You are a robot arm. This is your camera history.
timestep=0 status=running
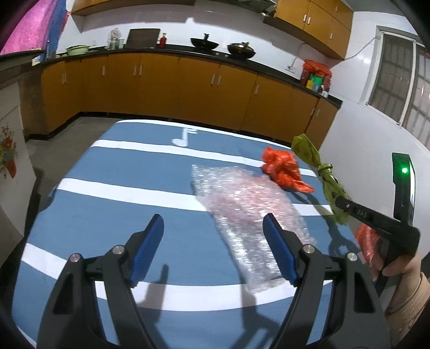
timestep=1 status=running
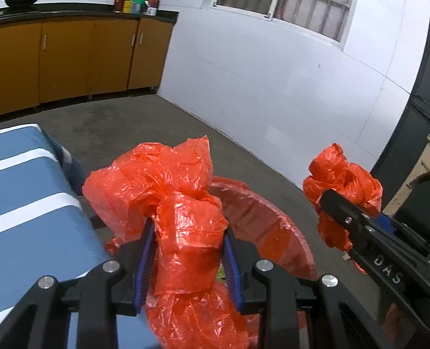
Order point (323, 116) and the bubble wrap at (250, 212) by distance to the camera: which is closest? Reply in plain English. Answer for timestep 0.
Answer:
Of the two, point (323, 116) and the bubble wrap at (250, 212), the one nearest the camera is the bubble wrap at (250, 212).
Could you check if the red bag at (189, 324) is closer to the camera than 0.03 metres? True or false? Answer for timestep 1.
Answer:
false
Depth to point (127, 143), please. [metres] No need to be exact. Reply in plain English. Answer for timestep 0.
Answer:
Measured from the camera, point (127, 143) is 0.31 metres away.
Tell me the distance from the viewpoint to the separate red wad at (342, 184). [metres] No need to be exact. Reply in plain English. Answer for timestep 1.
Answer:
Along the camera's viewing axis, the separate red wad at (342, 184) is 0.17 metres out.
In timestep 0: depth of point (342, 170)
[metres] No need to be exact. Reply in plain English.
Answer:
In camera coordinates, point (342, 170) has a depth of 1.49 metres.
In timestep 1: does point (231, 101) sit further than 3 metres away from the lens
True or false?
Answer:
false
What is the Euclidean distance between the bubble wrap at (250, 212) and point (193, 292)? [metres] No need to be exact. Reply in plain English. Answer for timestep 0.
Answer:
Between the bubble wrap at (250, 212) and point (193, 292), the distance is 0.11 metres.
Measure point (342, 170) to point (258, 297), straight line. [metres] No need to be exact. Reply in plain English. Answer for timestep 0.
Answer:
The vector from point (342, 170) to point (258, 297) has a length of 1.97 metres.
